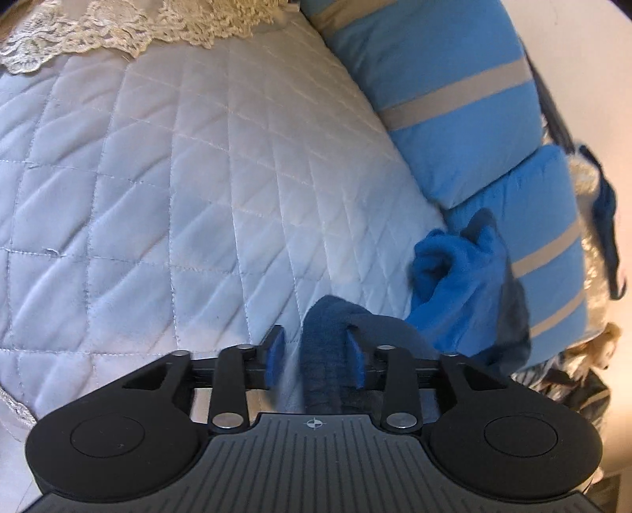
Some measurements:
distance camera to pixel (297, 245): 23 centimeters
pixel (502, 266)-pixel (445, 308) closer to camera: pixel (445, 308)
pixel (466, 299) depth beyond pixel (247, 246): 8 centimeters
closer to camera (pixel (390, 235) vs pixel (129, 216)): pixel (129, 216)
